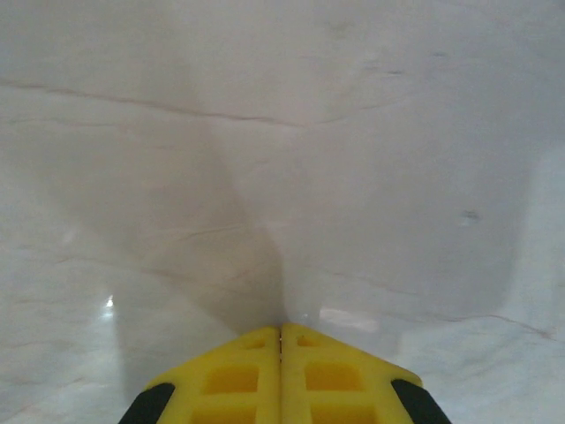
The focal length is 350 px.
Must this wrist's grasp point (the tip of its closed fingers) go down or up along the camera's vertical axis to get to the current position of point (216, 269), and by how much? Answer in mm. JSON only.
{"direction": "up", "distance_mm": 21}

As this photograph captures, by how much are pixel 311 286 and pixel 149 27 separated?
0.071m

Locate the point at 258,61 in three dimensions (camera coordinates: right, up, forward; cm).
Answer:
(-0.4, 3.3, 7.5)

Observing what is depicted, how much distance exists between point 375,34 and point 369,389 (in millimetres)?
74

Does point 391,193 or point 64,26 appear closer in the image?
point 64,26

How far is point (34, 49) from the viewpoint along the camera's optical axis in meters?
0.068

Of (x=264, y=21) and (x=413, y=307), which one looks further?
(x=413, y=307)

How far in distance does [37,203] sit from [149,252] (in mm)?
26

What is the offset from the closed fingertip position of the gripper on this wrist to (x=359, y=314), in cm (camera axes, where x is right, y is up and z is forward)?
(2.2, 0.7, 0.5)

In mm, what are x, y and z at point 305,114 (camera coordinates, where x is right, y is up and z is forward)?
(7, 23, 80)

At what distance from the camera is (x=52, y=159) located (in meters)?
0.073

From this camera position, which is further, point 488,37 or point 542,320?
point 542,320

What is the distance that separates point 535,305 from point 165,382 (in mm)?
112

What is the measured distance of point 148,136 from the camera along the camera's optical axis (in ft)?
0.248

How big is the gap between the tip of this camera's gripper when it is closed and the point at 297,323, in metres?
0.007

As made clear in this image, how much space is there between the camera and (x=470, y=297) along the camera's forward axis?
0.103 meters

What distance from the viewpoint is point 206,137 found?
7.8 centimetres

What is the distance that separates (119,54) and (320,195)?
0.054m

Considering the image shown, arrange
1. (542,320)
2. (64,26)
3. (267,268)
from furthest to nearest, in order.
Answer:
1. (542,320)
2. (267,268)
3. (64,26)

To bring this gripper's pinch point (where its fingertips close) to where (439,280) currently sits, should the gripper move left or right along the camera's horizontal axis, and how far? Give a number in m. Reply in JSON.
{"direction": "right", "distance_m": 0.046}

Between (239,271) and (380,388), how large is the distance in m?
0.042

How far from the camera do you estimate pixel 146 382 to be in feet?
0.300

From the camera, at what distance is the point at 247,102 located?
77mm

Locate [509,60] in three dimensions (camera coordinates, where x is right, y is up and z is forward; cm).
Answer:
(5.8, 3.8, 8.5)

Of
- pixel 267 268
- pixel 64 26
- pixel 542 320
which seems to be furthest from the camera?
pixel 542 320

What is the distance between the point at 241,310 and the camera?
0.297 ft

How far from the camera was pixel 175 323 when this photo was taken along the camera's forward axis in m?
0.088
